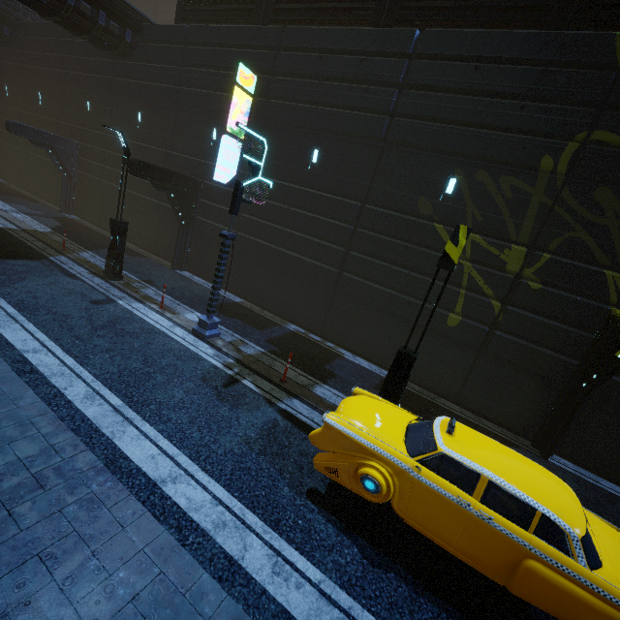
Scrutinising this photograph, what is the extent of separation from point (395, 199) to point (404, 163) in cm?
130

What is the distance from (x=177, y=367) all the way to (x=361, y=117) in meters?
11.2

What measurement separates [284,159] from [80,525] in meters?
13.9

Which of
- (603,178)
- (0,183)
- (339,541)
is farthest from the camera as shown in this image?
(0,183)

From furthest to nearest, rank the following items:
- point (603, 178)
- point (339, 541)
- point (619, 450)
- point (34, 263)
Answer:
point (34, 263)
point (619, 450)
point (603, 178)
point (339, 541)

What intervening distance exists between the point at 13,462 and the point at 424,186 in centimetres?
1294

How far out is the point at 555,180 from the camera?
9.58 meters

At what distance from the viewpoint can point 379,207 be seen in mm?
12422

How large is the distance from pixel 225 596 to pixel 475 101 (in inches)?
545

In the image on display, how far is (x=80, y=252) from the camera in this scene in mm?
15117

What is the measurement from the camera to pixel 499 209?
10.4 metres

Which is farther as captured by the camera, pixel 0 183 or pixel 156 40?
pixel 0 183

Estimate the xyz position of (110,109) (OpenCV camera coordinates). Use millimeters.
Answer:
(-12472, -12533, 19422)

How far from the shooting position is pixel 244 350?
10.6m

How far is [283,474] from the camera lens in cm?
611

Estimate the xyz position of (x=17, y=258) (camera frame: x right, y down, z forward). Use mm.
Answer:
(-11461, -2034, 12164)

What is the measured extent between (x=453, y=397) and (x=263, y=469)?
8.44 meters

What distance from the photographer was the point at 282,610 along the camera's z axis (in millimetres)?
4023

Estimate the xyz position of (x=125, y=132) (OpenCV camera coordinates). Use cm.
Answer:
(-1130, -1089, 1898)

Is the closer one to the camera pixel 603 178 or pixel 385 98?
pixel 603 178

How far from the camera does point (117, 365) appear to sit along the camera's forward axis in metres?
7.74

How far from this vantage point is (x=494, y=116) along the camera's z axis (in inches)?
392
